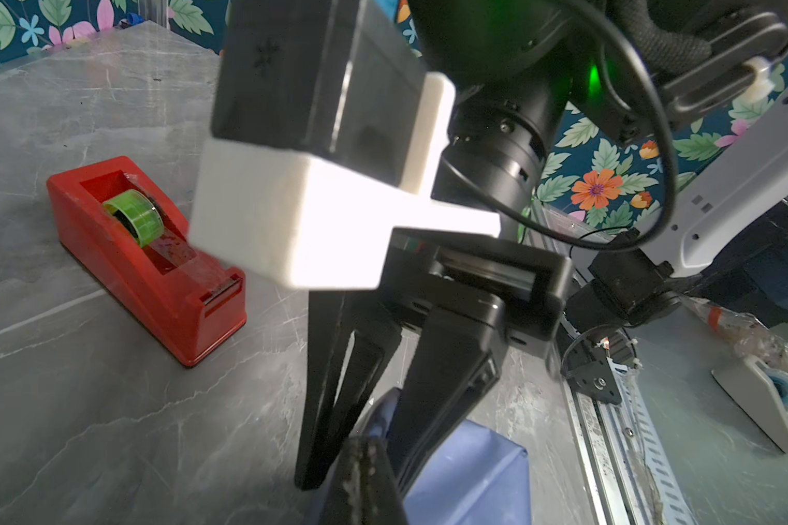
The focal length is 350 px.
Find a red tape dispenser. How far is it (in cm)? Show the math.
Position in the image: (121, 224)
Endpoints: (108, 289), (182, 215)
Apparent span = √((182 - 108)² + (289 - 215)²) = 105 px
Physical span ≈ 7.6 cm
Distance from the camera = focal length · physical span / apparent span = 350 · 7.6 / 105 = 25.3 cm
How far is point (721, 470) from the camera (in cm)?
42.7
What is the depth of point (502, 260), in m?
0.114
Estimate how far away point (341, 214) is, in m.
0.060
